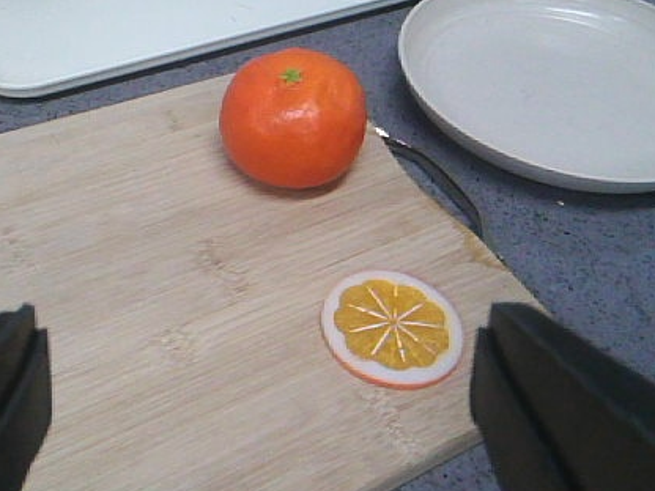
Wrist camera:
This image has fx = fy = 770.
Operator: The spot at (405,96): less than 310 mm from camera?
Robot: No
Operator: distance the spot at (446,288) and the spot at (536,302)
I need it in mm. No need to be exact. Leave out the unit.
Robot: 40
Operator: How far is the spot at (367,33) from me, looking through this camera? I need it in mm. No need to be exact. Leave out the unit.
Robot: 506
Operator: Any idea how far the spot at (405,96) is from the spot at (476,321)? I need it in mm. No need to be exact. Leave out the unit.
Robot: 176
